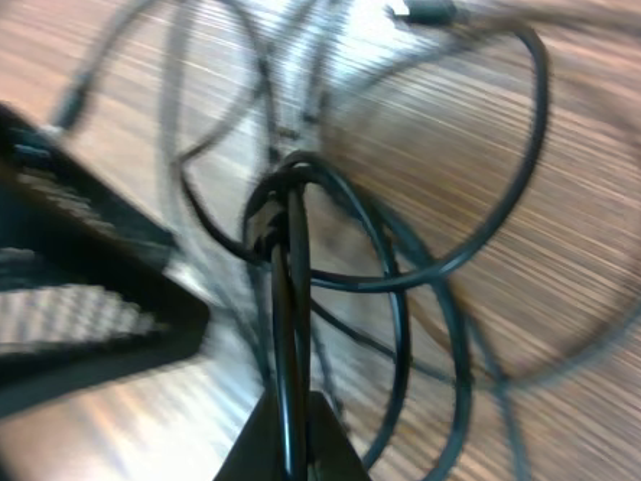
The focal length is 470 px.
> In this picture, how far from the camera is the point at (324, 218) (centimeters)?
17.6 centimeters
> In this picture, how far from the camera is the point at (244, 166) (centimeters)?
19.5 centimeters
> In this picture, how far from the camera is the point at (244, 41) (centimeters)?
19.4 centimeters
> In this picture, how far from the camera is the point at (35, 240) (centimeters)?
9.3 centimeters
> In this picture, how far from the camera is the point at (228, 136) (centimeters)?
19.8 centimeters
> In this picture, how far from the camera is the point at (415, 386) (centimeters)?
16.1 centimeters
